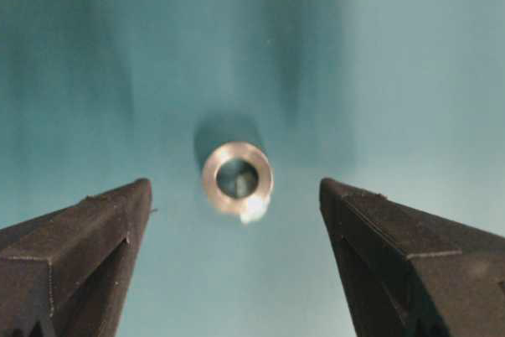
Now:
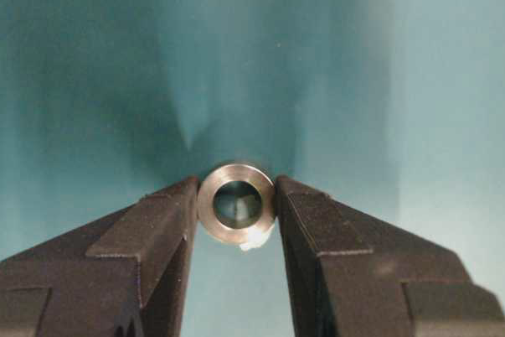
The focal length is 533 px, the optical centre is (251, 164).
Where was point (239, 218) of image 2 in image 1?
[239, 191]
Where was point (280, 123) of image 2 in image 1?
[272, 108]
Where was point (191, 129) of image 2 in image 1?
[195, 116]
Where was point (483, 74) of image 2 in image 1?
[450, 59]
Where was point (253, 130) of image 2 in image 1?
[249, 115]
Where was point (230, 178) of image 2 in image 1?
[231, 156]
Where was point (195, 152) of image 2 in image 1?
[199, 135]
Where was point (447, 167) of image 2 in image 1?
[421, 142]
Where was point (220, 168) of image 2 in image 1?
[221, 147]
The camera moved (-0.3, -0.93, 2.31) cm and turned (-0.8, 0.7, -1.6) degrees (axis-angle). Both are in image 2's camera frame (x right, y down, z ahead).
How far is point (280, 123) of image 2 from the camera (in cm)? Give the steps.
Same point in image 1: (272, 108)
Lens distortion: small
Without the rotation = (272, 108) rotated by (0.8, -0.7, 1.6) degrees = (267, 101)
Parallax in y = 101 - 123 = -22 px
Pixels from centre = 101 - 164 = -63 px
Depth = (focal length * move down - pixels from centre * move ahead) / parallax = (533 * (-0.93) - (-63) * 2.31) / (-22) = (-495.69 - (-145.53)) / (-22) = -350.16 / (-22) = 15.9 cm
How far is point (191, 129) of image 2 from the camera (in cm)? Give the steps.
Same point in image 1: (195, 116)
Lens distortion: small
Without the rotation = (195, 116) rotated by (0.8, -0.7, 1.6) degrees = (190, 107)
Parallax in y = 107 - 129 = -22 px
Pixels from centre = 107 - 164 = -57 px
Depth = (focal length * move down - pixels from centre * move ahead) / parallax = (533 * (-0.93) - (-57) * 2.31) / (-22) = (-495.69 - (-131.67)) / (-22) = -364.02 / (-22) = 16.5 cm
